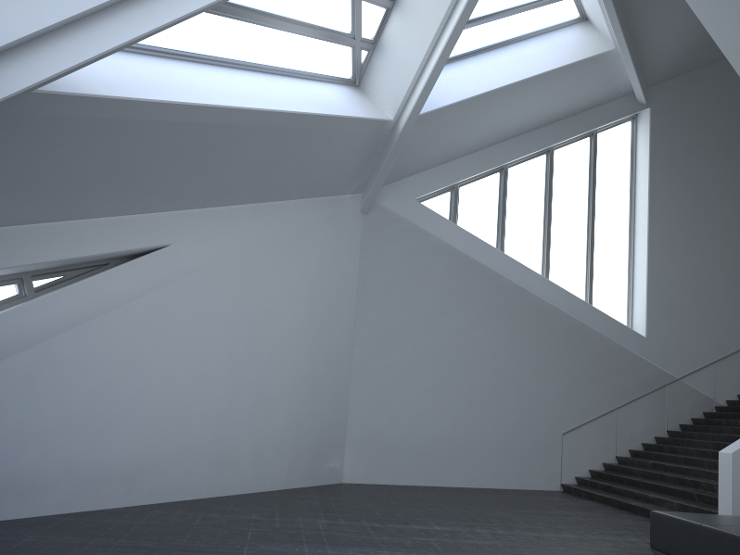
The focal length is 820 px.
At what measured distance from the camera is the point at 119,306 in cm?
1078

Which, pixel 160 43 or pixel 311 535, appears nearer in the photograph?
pixel 311 535

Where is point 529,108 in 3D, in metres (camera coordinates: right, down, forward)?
(3.56, -3.78, 18.41)

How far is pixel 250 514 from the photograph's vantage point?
36.1ft

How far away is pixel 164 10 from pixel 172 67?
2.66 m

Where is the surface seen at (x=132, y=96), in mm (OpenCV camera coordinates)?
(-2758, -2097, 9538)

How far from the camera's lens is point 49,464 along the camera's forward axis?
9720 millimetres

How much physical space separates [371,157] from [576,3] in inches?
235

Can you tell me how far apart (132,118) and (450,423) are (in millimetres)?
10388

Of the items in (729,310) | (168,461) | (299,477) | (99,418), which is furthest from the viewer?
(729,310)

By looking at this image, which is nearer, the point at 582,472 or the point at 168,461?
the point at 168,461

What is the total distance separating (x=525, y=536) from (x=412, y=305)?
7.39m

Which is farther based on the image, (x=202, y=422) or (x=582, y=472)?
(x=582, y=472)

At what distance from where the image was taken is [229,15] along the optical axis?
37.4 ft

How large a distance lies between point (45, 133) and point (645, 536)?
9515mm

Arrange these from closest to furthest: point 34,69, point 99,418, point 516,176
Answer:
point 34,69 → point 99,418 → point 516,176

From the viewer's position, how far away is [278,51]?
43.0ft

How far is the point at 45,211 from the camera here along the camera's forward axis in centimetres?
991

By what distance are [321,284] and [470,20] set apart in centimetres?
605

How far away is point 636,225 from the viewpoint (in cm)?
2079

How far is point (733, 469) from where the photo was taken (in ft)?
39.1

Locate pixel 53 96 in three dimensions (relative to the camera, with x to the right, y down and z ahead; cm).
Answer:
(-329, -188, 855)

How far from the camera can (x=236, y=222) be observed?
13.4 metres
